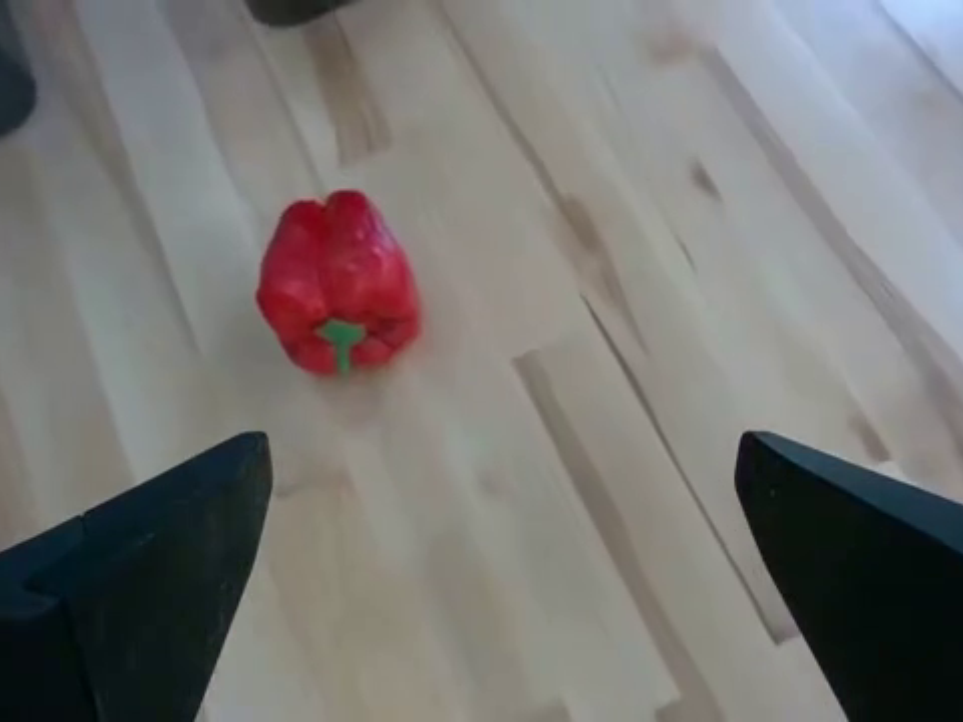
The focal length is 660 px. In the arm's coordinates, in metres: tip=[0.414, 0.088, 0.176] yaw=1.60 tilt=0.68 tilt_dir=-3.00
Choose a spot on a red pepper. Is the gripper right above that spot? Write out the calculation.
Red pepper: pixel (340, 285)
Going straight down, the gripper lands at: (524, 533)
Gap right in the picture ~ -0.069 m
Gap up in the picture ~ 0.091 m
Picture right, in the arm's axes = (cos(yaw), sin(yaw)) = (cos(1.60), sin(1.60)) = (-0.029, 1.000)
Picture up, in the arm's axes = (-sin(yaw), cos(yaw)) = (-1.000, -0.029)
Move = gap right * picture right + gap up * picture up = -0.069 * (-0.029, 1.000) + 0.091 * (-1.000, -0.029) = (-0.089, -0.072) m
Target = tip + move = (0.414, 0.088) + (-0.089, -0.072) = (0.325, 0.016) m
Length of the move = sqrt((-0.089)**2 + (-0.072)**2) = 0.114 m
Lined up (within 0.02 m)? 0.114 >= 0.02, so no
